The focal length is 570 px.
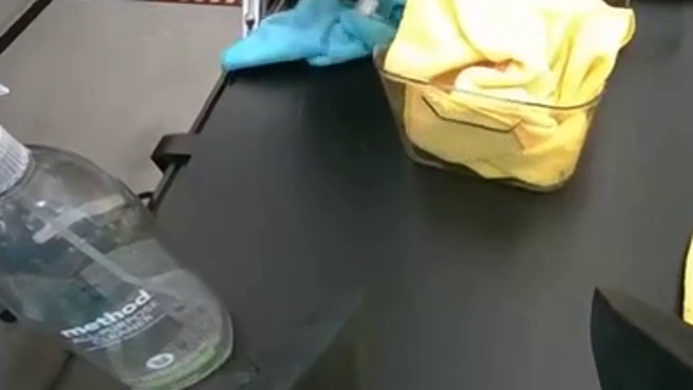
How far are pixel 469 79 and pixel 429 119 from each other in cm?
4.7

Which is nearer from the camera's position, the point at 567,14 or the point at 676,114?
the point at 567,14

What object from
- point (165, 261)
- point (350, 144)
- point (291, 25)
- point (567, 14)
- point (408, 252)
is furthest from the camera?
point (291, 25)

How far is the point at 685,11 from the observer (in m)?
0.538

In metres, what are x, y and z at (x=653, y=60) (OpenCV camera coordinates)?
(0.291, -0.129, 0.505)

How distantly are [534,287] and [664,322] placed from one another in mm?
326

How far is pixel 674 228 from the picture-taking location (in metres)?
0.396

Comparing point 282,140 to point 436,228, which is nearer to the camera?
point 436,228

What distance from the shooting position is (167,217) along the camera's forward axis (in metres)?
0.500

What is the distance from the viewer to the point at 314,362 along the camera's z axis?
0.072m

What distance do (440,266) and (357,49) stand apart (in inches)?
9.65

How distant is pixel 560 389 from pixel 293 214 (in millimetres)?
248

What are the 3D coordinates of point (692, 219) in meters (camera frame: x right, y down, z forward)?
(0.263, 0.018, 0.398)

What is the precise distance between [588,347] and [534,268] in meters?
0.069

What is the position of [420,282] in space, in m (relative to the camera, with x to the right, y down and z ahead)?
(0.055, 0.065, 0.414)

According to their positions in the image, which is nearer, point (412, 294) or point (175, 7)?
point (412, 294)

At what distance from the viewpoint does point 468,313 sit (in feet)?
1.285

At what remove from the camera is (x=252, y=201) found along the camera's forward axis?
1.617 ft

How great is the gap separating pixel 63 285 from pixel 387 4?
1.214ft

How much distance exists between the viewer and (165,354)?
36.0cm

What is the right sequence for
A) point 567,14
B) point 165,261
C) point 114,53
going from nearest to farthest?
point 165,261 → point 567,14 → point 114,53

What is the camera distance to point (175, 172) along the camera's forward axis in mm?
532

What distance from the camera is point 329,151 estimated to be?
0.511 m
